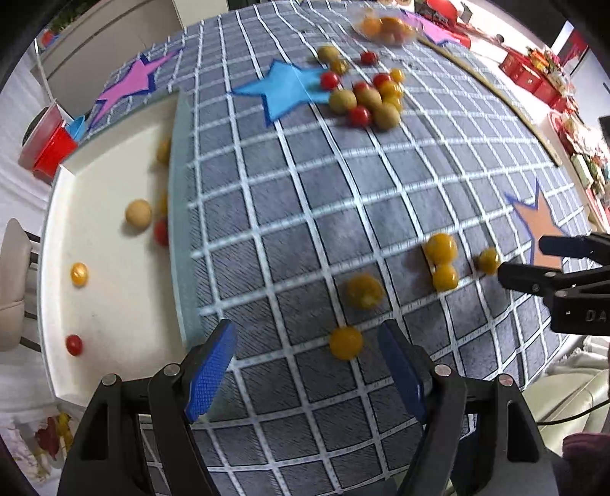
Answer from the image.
The distance separating the surface at column 343, row 241 and the surface at column 437, row 145 is roughly 0.143 meters.
The distance from the camera to the surface at column 167, row 282 is 0.155 meters.
From the lens, the surface at column 168, row 297 is about 0.153 meters away.
The distance from the camera to the surface at column 343, row 241 is 0.163 meters.
Of the two, the surface at column 262, row 207 and the surface at column 471, row 381, the one nearest the camera is the surface at column 471, row 381.
The surface at column 437, row 145 has a depth from the camera of 0.184 meters.
The picture puts the surface at column 312, row 136 at a depth of 0.184 meters.
The 3D distance between the surface at column 168, row 297 and the surface at column 312, row 136 comes to 0.176 meters.
